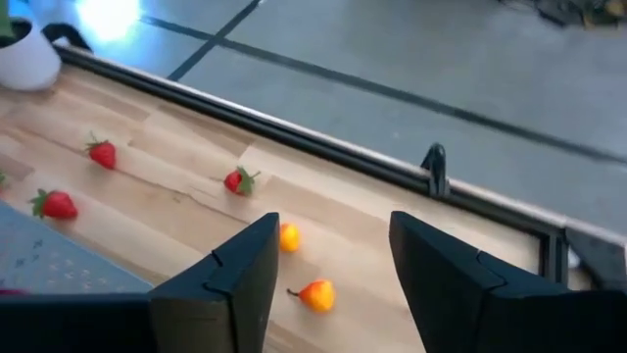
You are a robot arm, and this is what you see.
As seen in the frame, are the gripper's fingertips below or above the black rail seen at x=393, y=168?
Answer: Below.
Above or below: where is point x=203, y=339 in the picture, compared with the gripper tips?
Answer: Below.
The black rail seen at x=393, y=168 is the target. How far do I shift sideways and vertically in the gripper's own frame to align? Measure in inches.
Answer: Right by 3.8 inches, down by 3.3 inches.
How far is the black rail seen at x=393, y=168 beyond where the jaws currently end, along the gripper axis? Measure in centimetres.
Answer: 30.7 centimetres.
